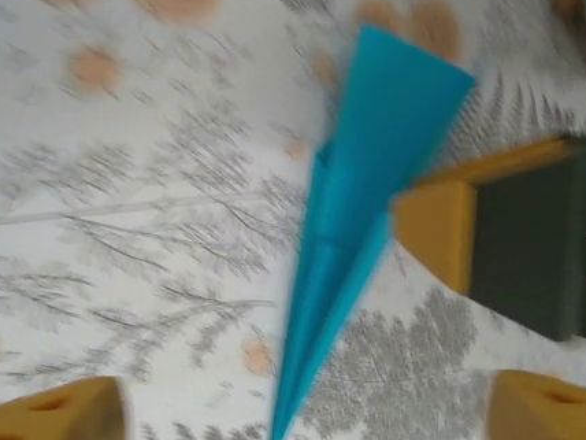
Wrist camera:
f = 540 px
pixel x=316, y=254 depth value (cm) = 24.3
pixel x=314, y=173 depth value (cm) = 24.6
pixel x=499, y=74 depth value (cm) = 31.6
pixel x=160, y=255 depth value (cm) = 20.9
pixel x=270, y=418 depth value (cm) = 23.7
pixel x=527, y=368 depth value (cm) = 33.2
